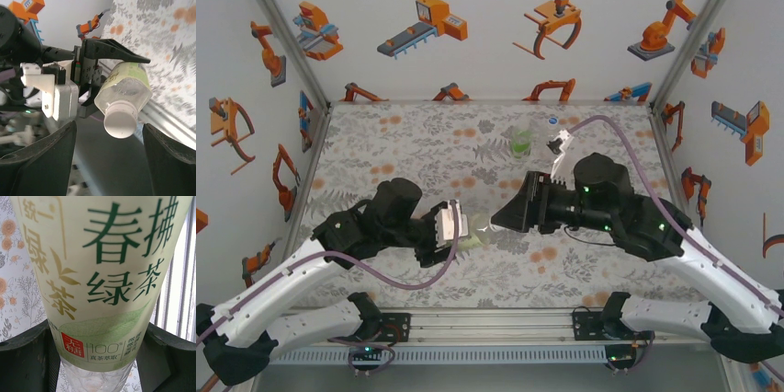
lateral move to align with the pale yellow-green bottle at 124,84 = Right by 1.5 cm
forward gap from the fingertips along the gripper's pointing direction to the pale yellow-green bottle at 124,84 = 4.9 cm
